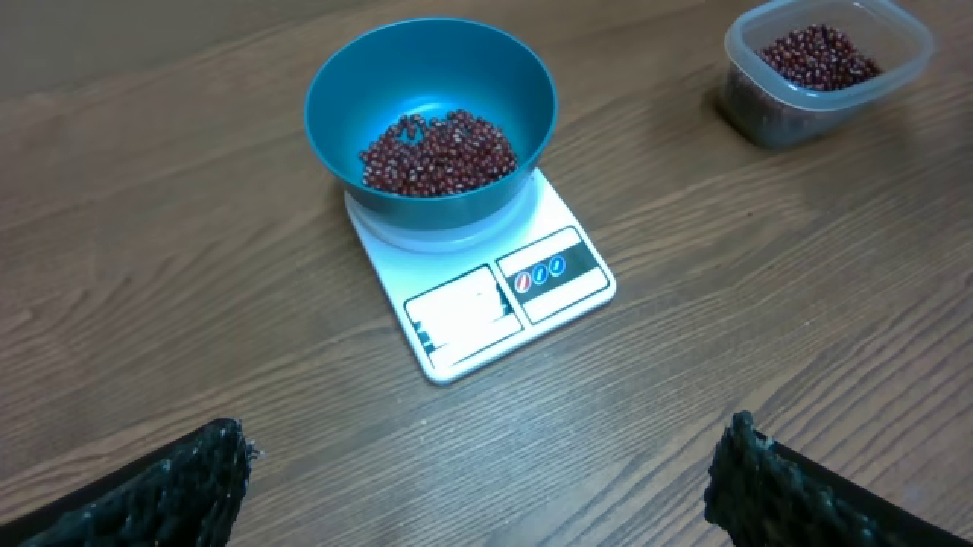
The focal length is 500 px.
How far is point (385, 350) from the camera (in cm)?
35.3
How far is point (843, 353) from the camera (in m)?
0.352
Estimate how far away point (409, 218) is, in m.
0.317
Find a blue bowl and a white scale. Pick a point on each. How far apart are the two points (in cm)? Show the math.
Blue bowl: at (427, 67), depth: about 38.9 cm
White scale: at (488, 281), depth: about 35.5 cm
Offset in the image plane: about 17.6 cm
Depth offset = 38.9 - 35.5 = 3.4 cm
Distance = sqrt(offset in the image plane^2 + depth offset^2) = sqrt(17.6^2 + 3.4^2) = 17.9 cm
